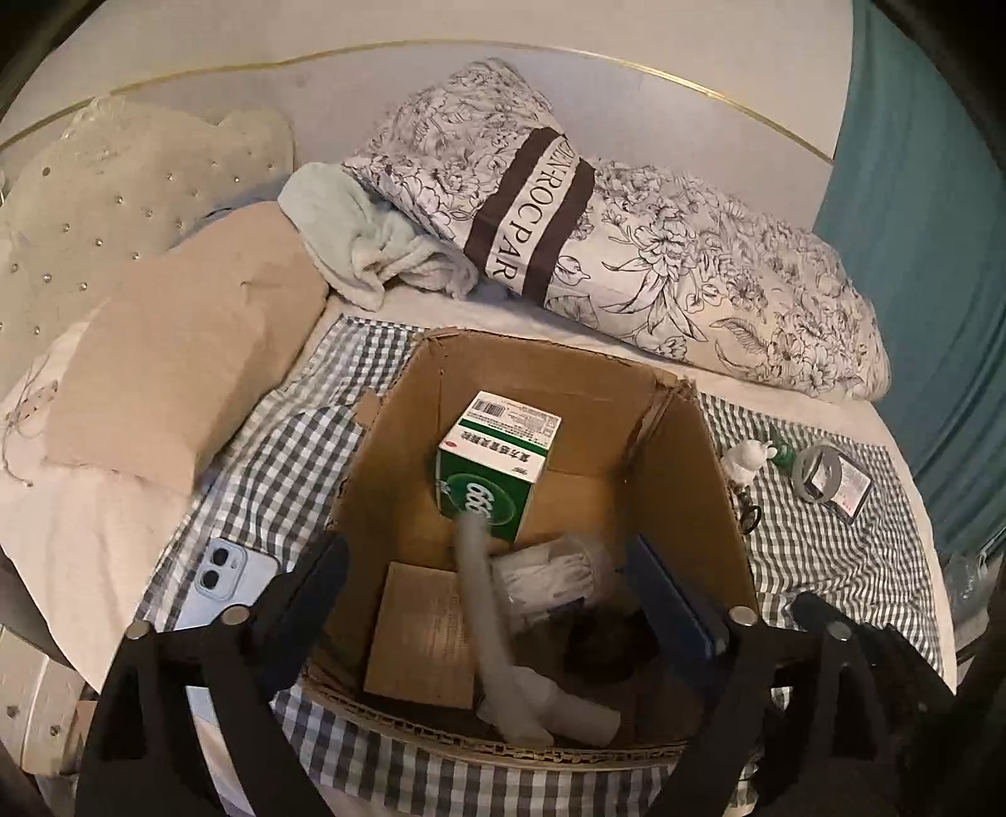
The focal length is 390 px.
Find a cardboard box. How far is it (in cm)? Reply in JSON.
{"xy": [494, 455], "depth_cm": 28.3}
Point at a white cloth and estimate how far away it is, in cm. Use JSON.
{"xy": [358, 239], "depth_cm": 53.3}
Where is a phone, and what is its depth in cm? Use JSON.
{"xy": [232, 574], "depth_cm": 26.5}
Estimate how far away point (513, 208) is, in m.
0.478
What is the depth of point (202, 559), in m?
0.266
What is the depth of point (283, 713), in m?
0.198
